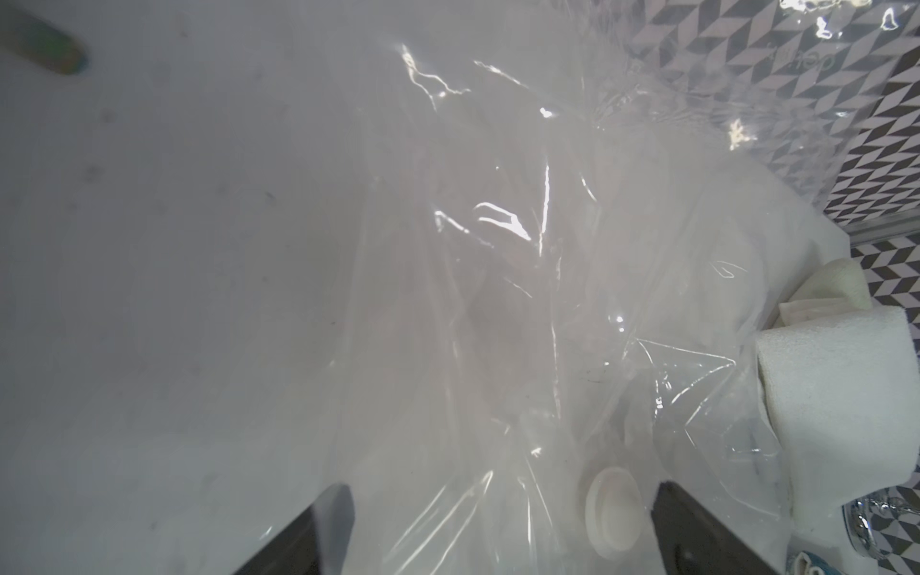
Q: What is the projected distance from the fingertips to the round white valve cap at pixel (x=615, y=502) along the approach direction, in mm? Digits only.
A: 88
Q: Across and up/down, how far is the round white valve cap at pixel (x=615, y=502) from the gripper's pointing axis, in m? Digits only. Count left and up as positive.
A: (-0.103, -0.148)
